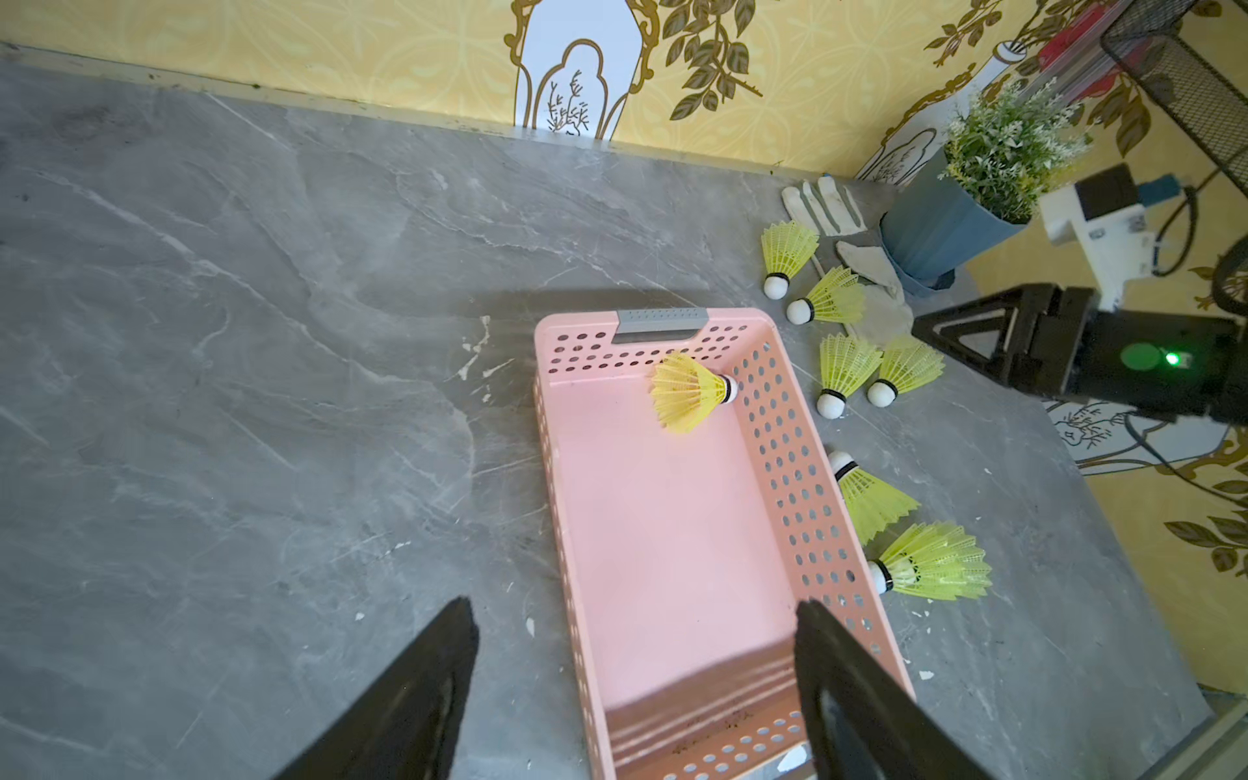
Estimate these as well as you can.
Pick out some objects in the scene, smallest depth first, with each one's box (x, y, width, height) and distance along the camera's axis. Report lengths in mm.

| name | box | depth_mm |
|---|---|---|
| pink plastic basket | [535, 309, 378, 471] | 353 |
| yellow shuttlecock | [868, 523, 123, 78] | 376 |
| yellow shuttlecock | [651, 353, 87, 80] | 383 |
| yellow shuttlecock | [829, 450, 91, 94] | 392 |
| yellow shuttlecock | [816, 335, 66, 84] | 455 |
| yellow shuttlecock | [786, 266, 78, 58] | 492 |
| potted plant | [881, 86, 209, 203] | 498 |
| yellow shuttlecock | [761, 222, 57, 78] | 498 |

